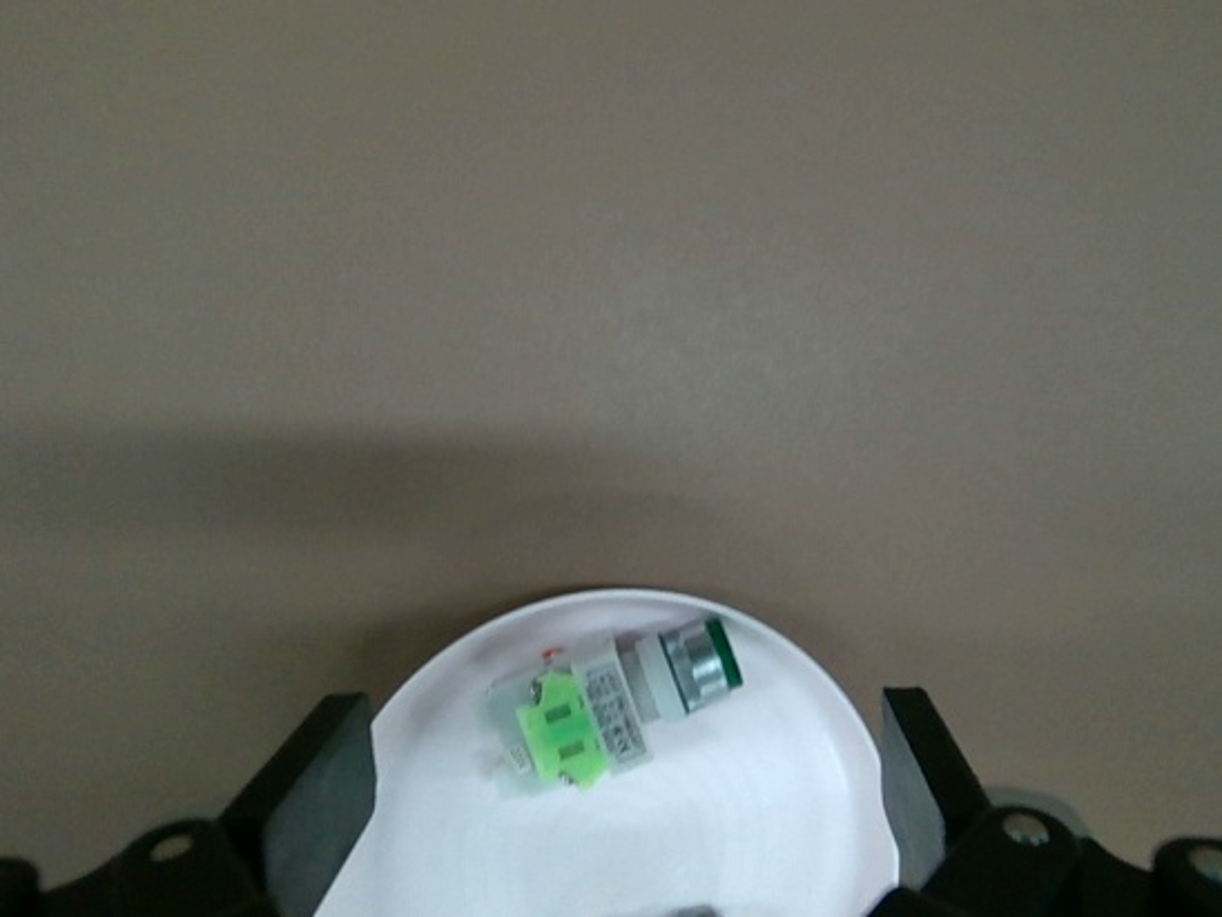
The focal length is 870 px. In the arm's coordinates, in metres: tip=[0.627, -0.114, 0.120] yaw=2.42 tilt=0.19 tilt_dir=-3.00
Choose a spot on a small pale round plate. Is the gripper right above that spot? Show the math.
Small pale round plate: at (754, 822)
Going straight down, the gripper lands at: (602, 591)
Error right in the image ≈ 0.051 m
Error up in the image ≈ -0.083 m
Image right, in the arm's axes = (cos(yaw), sin(yaw)) = (cos(2.42), sin(2.42)) = (-0.751, 0.661)
Image up, in the arm's axes = (-sin(yaw), cos(yaw)) = (-0.661, -0.751)
Move = error right · image right + error up · image up = 0.051 · (-0.751, 0.661) + (-0.083) · (-0.661, -0.751) = (0.017, 0.096) m
New position = tip + move = (0.627, -0.114) + (0.017, 0.096) = (0.644, -0.018) m
Length of the move = √(0.017² + 0.096²) = 0.097 m
Lined up (within 0.02 m)? 0.097 ≥ 0.02, so no
